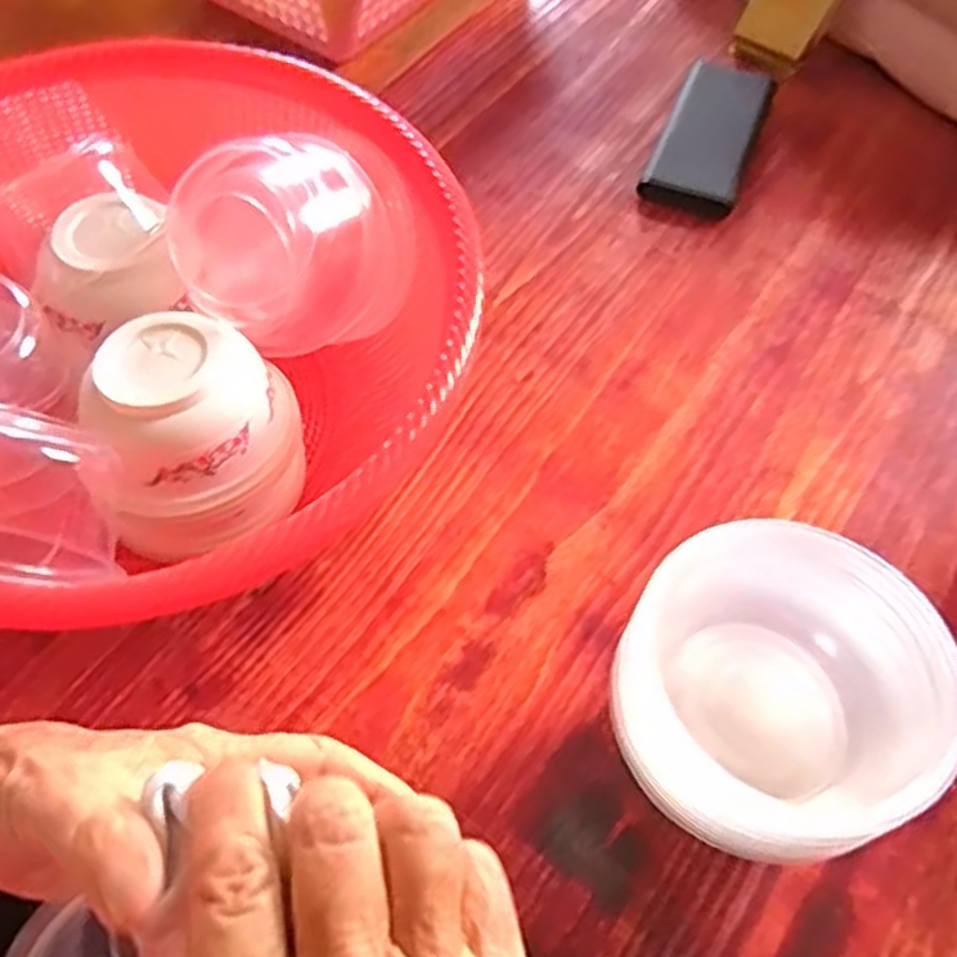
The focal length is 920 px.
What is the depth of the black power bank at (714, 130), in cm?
65.2
